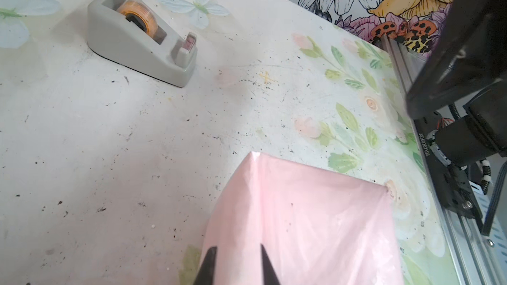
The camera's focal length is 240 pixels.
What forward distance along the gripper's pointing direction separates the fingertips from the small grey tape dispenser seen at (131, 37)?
roughly 20.5 cm

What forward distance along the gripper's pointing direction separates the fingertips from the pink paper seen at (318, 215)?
roughly 1.9 cm

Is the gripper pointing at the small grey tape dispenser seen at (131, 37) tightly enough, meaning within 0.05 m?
no

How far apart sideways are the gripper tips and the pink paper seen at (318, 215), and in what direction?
right 3.8 cm

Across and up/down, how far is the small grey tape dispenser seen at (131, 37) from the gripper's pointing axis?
left 10.7 cm, up 4.9 cm

